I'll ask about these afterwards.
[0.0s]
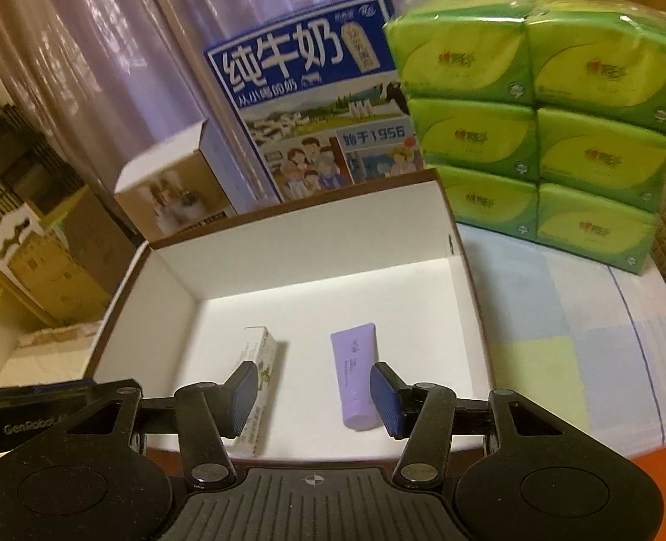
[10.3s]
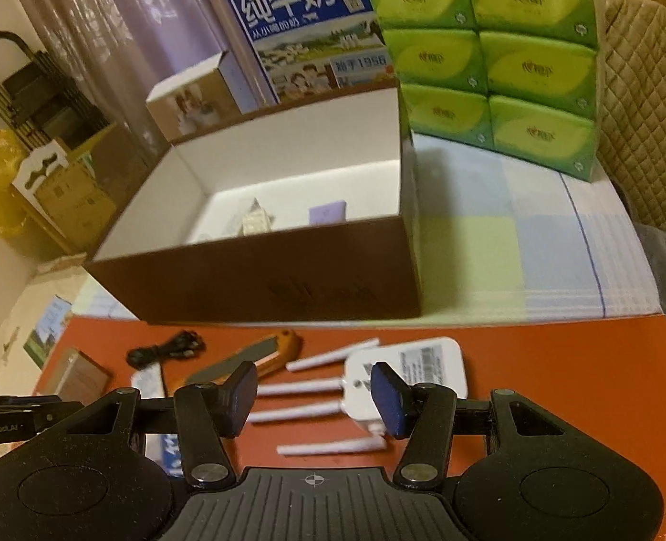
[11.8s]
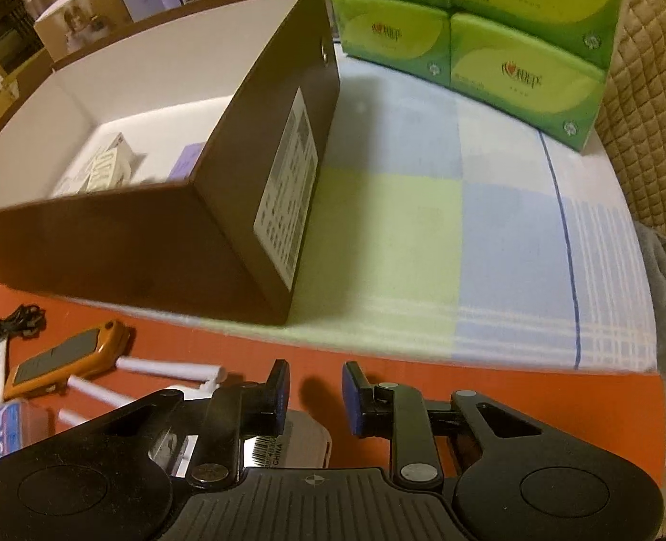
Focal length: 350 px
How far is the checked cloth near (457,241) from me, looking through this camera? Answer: Around 211 mm
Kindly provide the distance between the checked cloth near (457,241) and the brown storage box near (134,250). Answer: Around 178 mm
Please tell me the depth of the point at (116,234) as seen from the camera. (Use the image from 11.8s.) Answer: Around 127 mm
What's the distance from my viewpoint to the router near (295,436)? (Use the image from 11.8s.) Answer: Around 117 mm
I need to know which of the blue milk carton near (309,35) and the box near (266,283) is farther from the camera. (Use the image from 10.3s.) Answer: The blue milk carton
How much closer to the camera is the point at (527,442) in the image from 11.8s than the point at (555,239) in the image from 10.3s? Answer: 244 mm
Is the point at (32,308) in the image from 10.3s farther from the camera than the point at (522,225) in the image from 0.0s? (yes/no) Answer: Yes
